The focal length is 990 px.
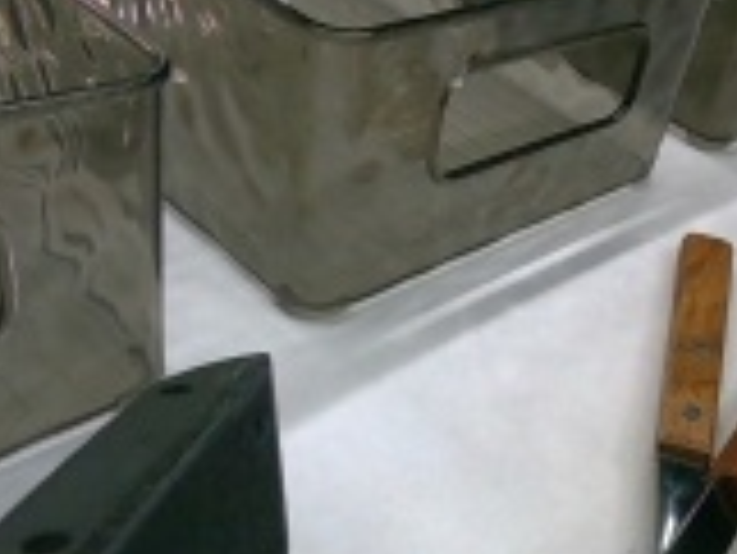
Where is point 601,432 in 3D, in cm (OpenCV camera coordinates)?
(5.6, 3.7, 23.1)

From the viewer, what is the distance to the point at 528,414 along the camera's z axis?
0.234 m

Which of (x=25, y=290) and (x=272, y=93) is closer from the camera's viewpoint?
(x=25, y=290)

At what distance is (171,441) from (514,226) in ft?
0.712

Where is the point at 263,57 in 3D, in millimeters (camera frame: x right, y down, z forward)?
(-21, -47, 224)

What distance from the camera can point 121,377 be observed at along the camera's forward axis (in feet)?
0.717

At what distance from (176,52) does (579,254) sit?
4.82 inches

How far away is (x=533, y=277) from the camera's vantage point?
0.280 m

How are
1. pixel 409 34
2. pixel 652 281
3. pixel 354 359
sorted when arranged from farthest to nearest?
pixel 652 281 > pixel 354 359 > pixel 409 34

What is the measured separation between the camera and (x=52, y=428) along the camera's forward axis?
21.2 centimetres

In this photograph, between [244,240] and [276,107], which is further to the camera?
[244,240]

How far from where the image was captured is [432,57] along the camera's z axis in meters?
0.225

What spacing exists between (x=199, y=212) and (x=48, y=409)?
79 millimetres

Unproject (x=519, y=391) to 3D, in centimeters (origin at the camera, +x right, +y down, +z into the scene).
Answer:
(3.7, 2.8, 24.0)

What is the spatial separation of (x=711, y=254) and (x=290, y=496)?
0.478 ft

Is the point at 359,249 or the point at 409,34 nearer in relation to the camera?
the point at 409,34

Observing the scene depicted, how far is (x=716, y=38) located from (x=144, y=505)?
31.3cm

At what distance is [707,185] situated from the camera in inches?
13.18

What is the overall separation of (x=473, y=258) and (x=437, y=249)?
1.8 centimetres

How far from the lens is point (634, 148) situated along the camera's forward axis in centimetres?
31.2

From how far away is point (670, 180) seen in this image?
33.3 centimetres

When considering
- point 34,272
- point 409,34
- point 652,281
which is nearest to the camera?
point 34,272

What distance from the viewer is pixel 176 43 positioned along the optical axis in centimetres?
25.0
